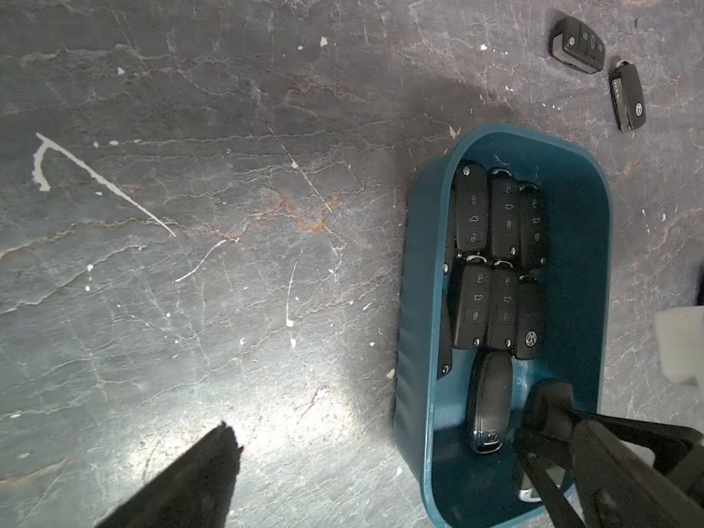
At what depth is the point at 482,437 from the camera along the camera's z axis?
0.28m

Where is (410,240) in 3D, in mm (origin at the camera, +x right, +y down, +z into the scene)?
(42, -16, 237)

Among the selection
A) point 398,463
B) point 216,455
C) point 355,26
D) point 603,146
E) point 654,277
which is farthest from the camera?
point 654,277

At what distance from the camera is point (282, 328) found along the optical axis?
0.761 ft

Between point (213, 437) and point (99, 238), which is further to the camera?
point (99, 238)

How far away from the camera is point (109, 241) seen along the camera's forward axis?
0.20m

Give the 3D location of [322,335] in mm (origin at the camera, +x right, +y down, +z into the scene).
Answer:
(-18, 44, 241)

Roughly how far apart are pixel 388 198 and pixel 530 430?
0.566 feet

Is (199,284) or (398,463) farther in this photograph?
(398,463)

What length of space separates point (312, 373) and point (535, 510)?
0.598ft

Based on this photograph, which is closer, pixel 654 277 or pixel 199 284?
pixel 199 284

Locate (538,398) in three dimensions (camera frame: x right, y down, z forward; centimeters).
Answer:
(12.0, 8.0, 21.0)

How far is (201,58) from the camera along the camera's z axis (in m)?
0.21

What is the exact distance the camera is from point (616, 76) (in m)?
0.32

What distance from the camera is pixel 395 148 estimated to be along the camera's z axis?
250 mm

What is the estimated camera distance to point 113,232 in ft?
0.66

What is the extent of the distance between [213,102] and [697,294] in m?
0.61

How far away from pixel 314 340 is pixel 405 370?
0.06 m

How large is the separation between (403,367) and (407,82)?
0.633ft

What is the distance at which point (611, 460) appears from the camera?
7.2 cm

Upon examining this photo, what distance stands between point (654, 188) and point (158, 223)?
501mm

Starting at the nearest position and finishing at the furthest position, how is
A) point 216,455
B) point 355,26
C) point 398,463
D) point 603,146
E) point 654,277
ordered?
point 216,455 → point 355,26 → point 398,463 → point 603,146 → point 654,277

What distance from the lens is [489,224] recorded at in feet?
0.86
